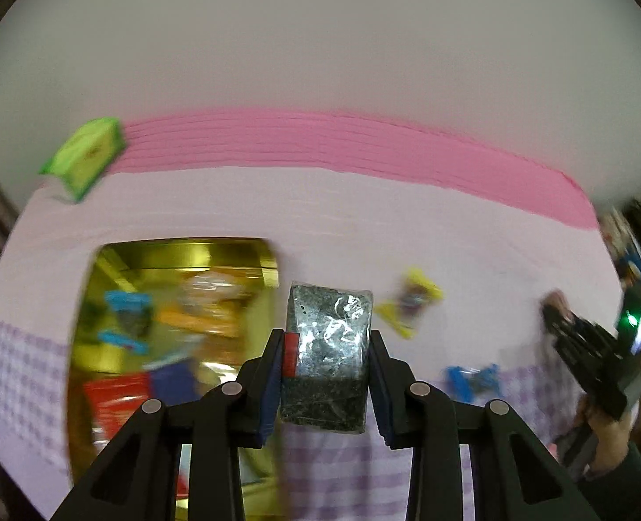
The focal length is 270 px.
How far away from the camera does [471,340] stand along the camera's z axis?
8.97 inches

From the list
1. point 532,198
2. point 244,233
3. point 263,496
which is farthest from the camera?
point 532,198

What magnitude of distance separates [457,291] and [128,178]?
43.4 cm

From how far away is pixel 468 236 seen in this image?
0.975ft

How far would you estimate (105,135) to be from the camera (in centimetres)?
28.7

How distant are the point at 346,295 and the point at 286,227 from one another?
0.570ft

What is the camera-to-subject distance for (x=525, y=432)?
0.154ft

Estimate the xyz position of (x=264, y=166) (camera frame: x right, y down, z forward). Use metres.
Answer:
(-0.070, -0.117, 0.321)

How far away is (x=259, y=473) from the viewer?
15.3cm

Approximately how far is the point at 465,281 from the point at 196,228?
29.0 centimetres

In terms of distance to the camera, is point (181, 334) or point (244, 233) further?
point (244, 233)

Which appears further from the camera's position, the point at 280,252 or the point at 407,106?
the point at 407,106

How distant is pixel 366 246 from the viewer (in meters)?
0.27

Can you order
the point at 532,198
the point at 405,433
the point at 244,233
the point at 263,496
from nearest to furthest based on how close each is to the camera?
1. the point at 405,433
2. the point at 263,496
3. the point at 244,233
4. the point at 532,198

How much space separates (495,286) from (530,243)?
0.13 meters

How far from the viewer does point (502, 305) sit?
0.25 m

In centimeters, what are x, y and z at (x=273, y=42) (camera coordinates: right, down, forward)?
(-6.8, -31.5, 29.5)

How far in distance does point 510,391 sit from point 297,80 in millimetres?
489

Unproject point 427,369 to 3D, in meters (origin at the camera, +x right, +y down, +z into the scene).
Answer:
(0.094, 0.094, 0.211)

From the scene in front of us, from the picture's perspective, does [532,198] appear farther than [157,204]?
Yes

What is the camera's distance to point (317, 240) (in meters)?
0.27

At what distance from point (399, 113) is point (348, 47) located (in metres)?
0.14

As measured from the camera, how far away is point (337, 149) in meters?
0.35
